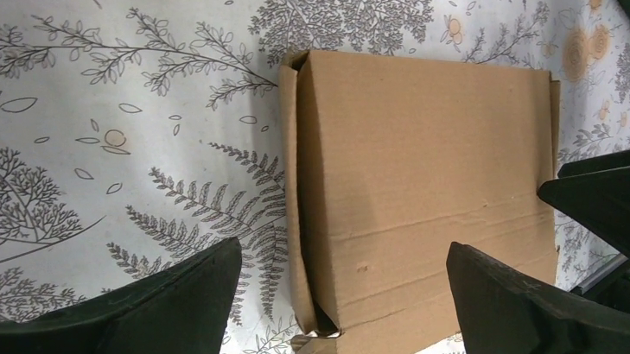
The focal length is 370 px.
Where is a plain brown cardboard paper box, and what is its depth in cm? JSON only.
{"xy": [419, 137], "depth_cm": 19.8}
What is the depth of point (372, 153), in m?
0.182
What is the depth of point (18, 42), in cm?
13.6
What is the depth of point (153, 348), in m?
0.085
